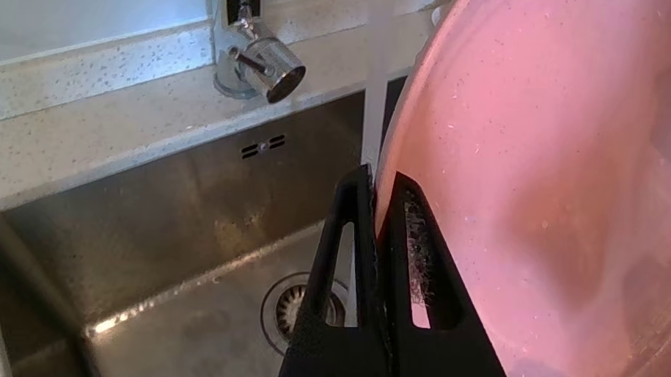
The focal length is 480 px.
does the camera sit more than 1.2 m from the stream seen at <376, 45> No
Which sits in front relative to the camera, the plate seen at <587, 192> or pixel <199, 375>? The plate seen at <587, 192>
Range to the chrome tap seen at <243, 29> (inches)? About 15.8 in
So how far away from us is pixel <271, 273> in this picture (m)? About 0.573 m
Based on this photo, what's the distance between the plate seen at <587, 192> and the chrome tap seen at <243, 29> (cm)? About 30.8 cm
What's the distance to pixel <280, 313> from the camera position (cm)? About 54.3 cm
